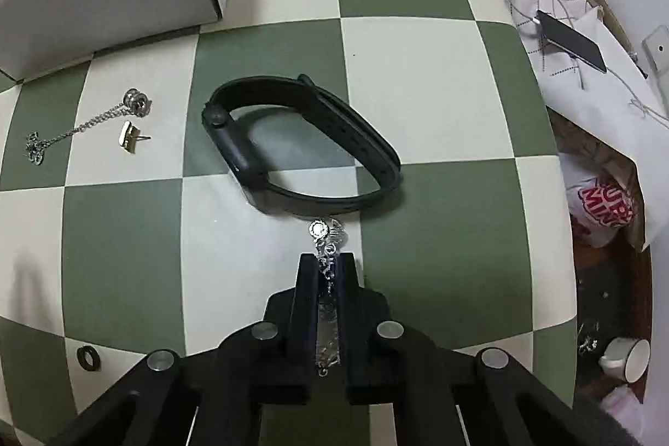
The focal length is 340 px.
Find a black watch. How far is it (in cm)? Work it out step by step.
Position in the image: (299, 93)
Endpoints: (261, 76), (344, 213)
Apparent span = sqrt((344 - 261)**2 + (213 - 76)**2) = 160 px
Real span ~ 6.2 cm
Depth = focal length * real span / apparent span = 340 * 6.2 / 160 = 13.2 cm
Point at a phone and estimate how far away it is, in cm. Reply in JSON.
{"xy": [575, 44], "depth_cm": 43.1}
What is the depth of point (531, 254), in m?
0.13
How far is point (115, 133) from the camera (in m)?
0.15
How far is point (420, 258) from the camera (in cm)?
13.0
